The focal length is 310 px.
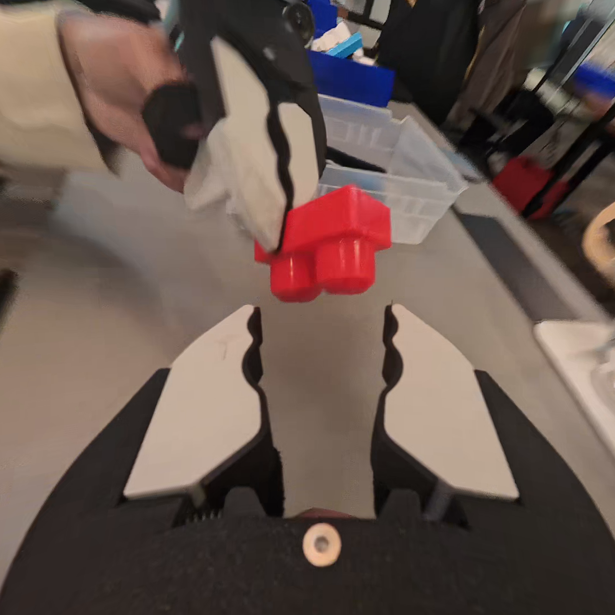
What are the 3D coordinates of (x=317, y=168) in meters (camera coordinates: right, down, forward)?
(0.007, -0.077, 0.181)

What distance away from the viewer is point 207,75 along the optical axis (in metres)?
0.138

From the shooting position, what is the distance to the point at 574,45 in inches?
71.69

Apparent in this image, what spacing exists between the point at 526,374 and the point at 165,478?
1.365ft

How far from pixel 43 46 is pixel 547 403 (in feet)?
1.706

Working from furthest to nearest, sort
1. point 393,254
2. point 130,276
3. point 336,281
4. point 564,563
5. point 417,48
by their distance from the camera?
point 417,48 > point 393,254 > point 130,276 > point 336,281 > point 564,563

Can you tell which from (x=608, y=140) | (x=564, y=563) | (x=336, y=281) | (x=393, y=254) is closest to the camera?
(x=564, y=563)

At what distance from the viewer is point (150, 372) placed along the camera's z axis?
0.259 metres

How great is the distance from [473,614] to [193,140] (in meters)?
0.199

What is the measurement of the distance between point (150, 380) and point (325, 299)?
0.279 m

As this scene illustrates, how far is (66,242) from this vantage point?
0.330m

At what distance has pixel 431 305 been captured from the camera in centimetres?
39.5

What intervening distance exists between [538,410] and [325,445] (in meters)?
0.254

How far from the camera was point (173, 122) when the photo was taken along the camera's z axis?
0.521ft

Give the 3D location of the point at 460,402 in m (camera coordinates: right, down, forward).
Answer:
(0.040, 0.025, 0.076)

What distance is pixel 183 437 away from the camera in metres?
0.070

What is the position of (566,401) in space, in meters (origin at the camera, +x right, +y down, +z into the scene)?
(0.308, 0.112, 0.339)

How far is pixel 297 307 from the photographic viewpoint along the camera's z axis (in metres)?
0.341

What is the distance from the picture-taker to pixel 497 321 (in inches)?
15.93

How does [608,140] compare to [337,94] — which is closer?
[337,94]

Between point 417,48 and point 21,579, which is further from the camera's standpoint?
point 417,48

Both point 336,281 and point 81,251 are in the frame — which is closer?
point 336,281

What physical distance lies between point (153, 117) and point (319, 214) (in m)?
0.093
